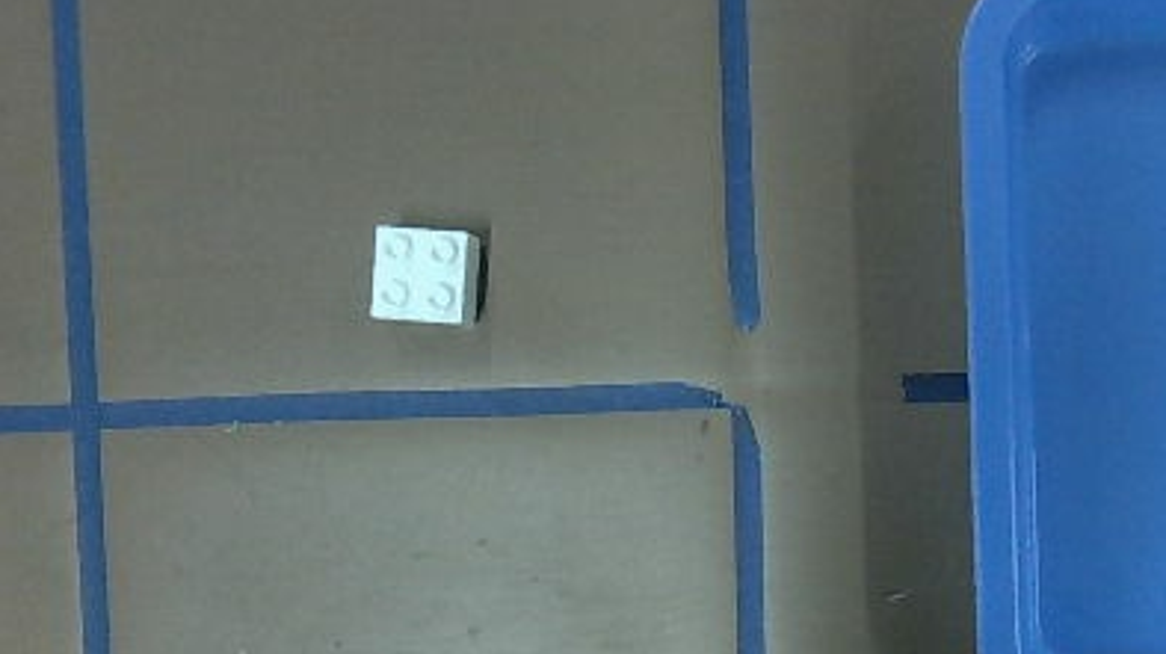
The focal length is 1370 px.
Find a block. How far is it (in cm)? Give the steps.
Position in the image: (427, 273)
Edge pixels: (373, 272), (476, 278)
Apparent size = sqrt((476 - 373)^2 + (278 - 272)^2) = 103 px
True size ≈ 3.7 cm
Depth = focal length * true size / apparent size = 1370 * 3.7 / 103 = 49.2 cm
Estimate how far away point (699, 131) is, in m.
0.49
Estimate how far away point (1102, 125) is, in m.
0.48
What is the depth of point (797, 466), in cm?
49.4
